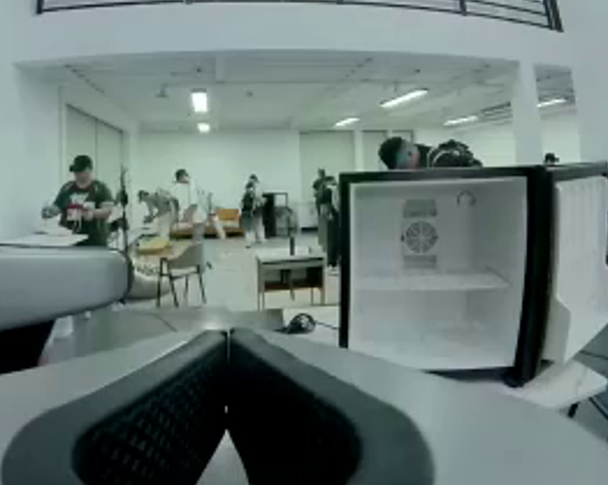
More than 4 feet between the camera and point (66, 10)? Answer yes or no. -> yes
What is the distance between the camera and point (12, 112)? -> 8 feet
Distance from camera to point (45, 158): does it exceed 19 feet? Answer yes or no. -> no
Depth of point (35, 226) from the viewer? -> 10 feet
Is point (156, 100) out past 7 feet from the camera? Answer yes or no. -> yes
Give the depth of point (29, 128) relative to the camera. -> 9 feet
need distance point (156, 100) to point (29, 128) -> 6 feet
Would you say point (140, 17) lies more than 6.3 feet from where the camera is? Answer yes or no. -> yes
